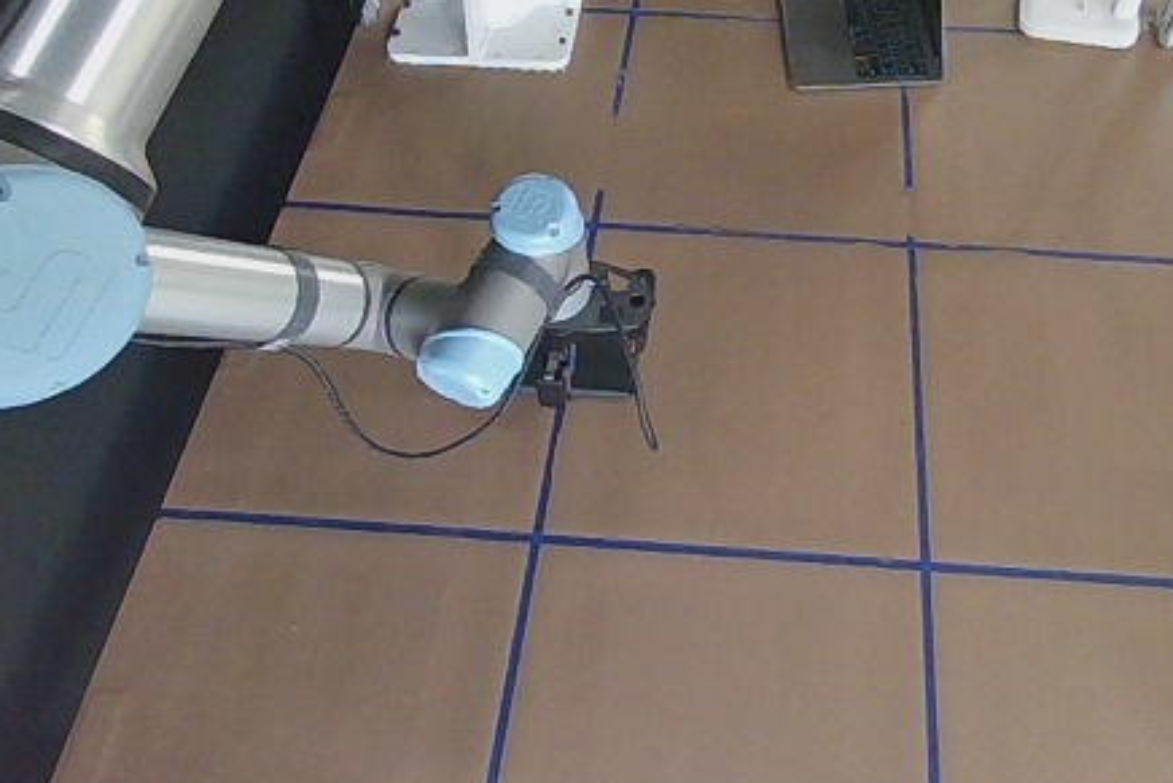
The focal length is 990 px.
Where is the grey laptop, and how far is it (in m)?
(854, 17), 1.466 m
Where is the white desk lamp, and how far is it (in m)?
(1077, 12), 1.449 m
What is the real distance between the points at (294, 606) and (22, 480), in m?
0.287
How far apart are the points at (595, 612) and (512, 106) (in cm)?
70.1
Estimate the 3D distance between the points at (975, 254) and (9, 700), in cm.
113.6
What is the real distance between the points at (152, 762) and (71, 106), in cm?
71.1
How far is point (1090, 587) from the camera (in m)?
0.994
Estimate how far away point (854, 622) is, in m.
0.976
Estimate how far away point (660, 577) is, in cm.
100.2
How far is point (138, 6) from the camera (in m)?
0.507
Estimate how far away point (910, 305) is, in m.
1.188
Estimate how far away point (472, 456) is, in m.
1.071
